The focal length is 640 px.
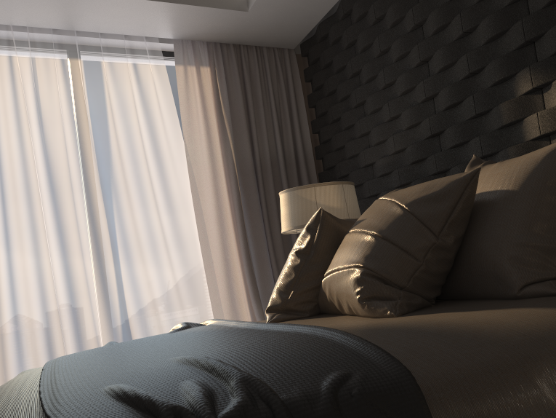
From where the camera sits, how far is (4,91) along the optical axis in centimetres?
407

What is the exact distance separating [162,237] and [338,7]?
75.7 inches

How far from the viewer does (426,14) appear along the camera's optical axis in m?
3.28

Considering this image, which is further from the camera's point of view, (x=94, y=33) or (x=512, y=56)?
(x=94, y=33)

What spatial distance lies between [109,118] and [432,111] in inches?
83.6

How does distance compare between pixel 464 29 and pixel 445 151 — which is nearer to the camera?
pixel 464 29

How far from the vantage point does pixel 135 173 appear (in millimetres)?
4357

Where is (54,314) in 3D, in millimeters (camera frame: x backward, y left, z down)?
(-3942, 1305, 625)

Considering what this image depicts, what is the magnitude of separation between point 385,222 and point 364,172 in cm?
224

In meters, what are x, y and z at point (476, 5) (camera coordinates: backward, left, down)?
(-2.89, -0.92, -0.94)

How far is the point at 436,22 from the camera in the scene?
125 inches

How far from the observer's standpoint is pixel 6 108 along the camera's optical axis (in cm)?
405

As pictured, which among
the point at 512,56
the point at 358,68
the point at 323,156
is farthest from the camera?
the point at 323,156

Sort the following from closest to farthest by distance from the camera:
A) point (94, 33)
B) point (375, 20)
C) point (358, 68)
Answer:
point (375, 20) → point (358, 68) → point (94, 33)

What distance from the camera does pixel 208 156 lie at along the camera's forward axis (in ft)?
15.0

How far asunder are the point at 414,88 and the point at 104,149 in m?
2.06

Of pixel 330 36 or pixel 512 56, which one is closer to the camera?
pixel 512 56

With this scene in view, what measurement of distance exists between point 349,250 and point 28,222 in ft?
8.64

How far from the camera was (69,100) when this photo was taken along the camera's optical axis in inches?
168

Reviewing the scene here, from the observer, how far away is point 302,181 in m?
4.85

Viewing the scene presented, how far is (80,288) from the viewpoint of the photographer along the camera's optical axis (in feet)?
13.2

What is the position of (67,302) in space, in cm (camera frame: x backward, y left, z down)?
(-408, 127, 57)

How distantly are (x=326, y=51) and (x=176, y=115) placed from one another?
1134mm
